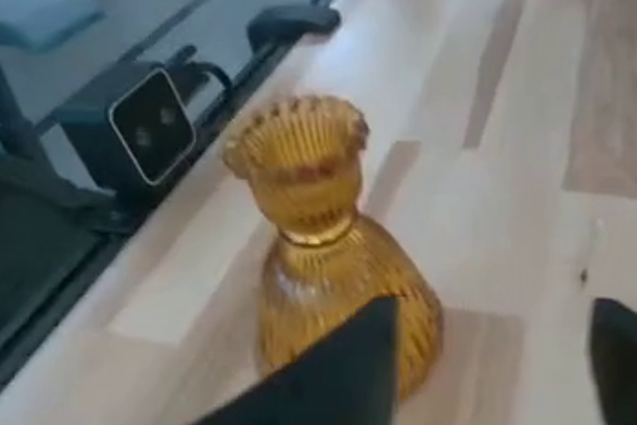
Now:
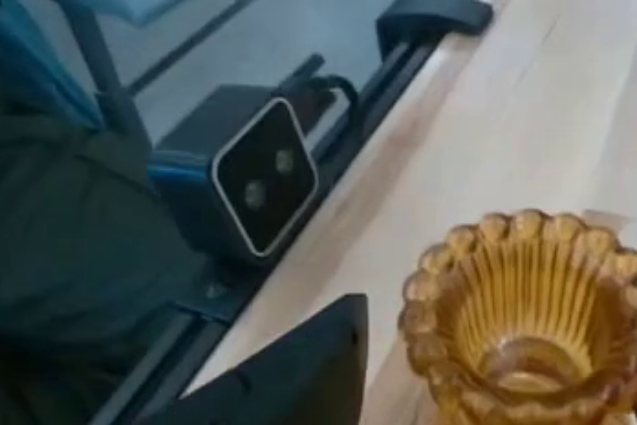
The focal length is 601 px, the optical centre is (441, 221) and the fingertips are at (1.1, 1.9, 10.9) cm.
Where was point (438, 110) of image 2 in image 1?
[294, 87]
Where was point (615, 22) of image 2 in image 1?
[434, 18]
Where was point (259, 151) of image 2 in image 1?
[145, 106]
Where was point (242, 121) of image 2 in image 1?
[130, 85]
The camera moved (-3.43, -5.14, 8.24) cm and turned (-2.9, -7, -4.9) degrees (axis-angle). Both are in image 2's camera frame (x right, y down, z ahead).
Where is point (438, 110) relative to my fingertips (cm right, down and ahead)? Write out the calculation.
In image 1: (294, 87)
Lens distortion: small
With the camera's turn undone = (294, 87) rotated by (2.9, 7, 4.9) degrees = (382, 49)
Disparity in y = 49 - 110 = -61 px
Pixels from centre = 49 - 221 = -172 px
Depth = (focal length · move down - pixels from centre · move ahead) / disparity = (601 · (-5.14) - (-172) · 8.24) / (-61) = (-3089.14 - (-1417.28)) / (-61) = -1671.86 / (-61) = 27.4 cm
Right of the camera = (x - centre x) · depth / focal length = (438 - 441) · 27.4 / 601 = -0.1 cm
Down from the camera = (y - centre y) · depth / focal length = (110 - 221) · 27.4 / 601 = -5.1 cm
Offset = (right, down, depth) - fingertips = (-0.1, -5.1, 27.4) - (1.1, 1.9, 10.9) = (-1.2, -7.0, 16.5) cm
Would closing now pinch that exact spot? no
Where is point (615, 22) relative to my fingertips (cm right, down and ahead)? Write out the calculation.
In image 1: (434, 18)
Lens distortion: small
With the camera's turn undone = (434, 18) rotated by (2.9, 7, 4.9) degrees = (527, -15)
Disparity in x = 527 - 615 = -88 px
Pixels from centre = 527 - 441 = 86 px
Depth = (focal length · move right - pixels from centre · move ahead) / disparity = (601 · (-3.43) - 86 · 8.24) / (-88) = (-2061.43 - 708.64) / (-88) = -2770.07 / (-88) = 31.5 cm
Right of the camera = (x - centre x) · depth / focal length = (615 - 441) · 31.5 / 601 = 9.1 cm
Down from the camera = (y - centre y) · depth / focal length = (22 - 221) · 31.5 / 601 = -10.4 cm
Offset = (right, down, depth) - fingertips = (9.1, -10.4, 31.5) - (1.1, 1.9, 10.9) = (8.0, -12.3, 20.6) cm
Would closing now pinch that exact spot? no
